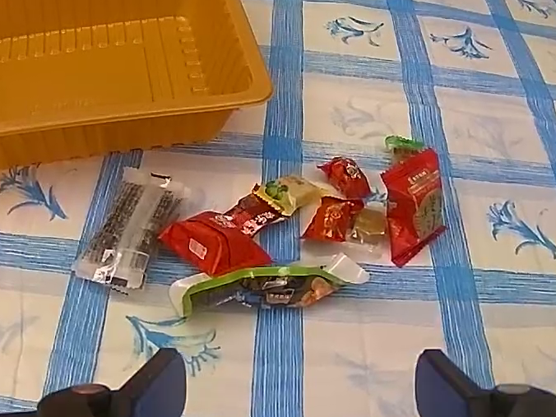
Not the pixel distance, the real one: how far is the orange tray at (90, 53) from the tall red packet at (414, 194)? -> As the crow flies, the orange tray at (90, 53) to the tall red packet at (414, 194) is 30.1 centimetres.
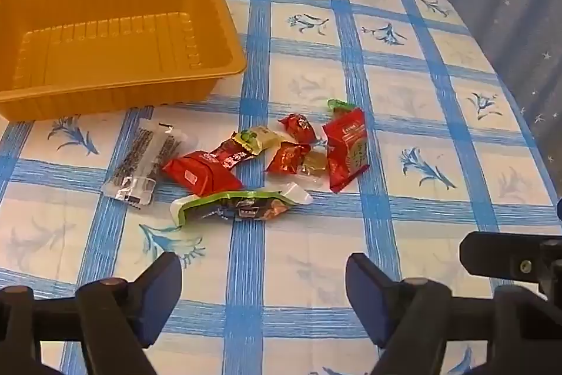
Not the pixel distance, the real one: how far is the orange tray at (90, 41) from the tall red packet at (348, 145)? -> As the crow flies, the orange tray at (90, 41) to the tall red packet at (348, 145) is 32.6 centimetres.
